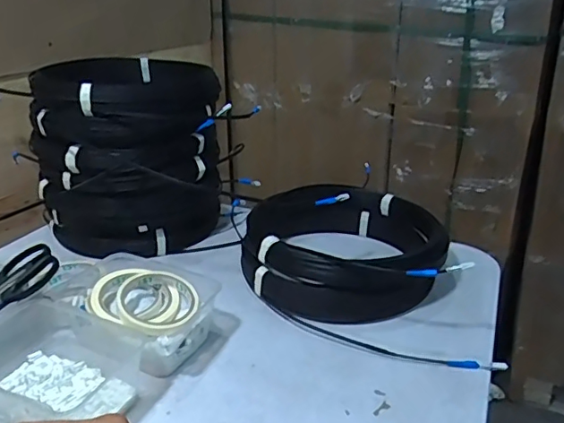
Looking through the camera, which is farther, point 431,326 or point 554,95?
point 554,95

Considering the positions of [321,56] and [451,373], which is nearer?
[451,373]

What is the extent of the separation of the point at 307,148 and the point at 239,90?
263 mm

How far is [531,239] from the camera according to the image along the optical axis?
134.9cm

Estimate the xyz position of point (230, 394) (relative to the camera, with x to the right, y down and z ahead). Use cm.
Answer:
(-5.4, 19.4, 56.8)

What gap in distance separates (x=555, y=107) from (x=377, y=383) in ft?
3.050

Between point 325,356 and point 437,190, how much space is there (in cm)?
89.5

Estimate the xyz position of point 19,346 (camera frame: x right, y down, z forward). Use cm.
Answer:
(-29.4, 15.1, 60.1)

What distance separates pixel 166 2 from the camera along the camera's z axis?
1303 mm

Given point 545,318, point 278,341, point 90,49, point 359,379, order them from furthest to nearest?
1. point 545,318
2. point 90,49
3. point 278,341
4. point 359,379

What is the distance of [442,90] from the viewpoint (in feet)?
4.344

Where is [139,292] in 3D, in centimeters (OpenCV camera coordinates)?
(-17.6, 10.0, 66.2)

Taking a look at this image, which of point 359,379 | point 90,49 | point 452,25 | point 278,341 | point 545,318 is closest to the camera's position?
point 359,379

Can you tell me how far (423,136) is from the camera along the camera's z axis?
136.4 cm

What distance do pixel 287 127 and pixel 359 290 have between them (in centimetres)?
93.4

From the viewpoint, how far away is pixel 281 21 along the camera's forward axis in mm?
1432

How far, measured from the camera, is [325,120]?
4.842 feet

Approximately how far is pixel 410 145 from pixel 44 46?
88.2cm

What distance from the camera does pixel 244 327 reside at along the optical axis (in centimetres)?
67.2

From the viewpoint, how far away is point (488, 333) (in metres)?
0.654

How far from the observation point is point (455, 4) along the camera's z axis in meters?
1.240

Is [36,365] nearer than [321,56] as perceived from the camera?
Yes

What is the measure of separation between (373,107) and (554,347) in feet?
2.584
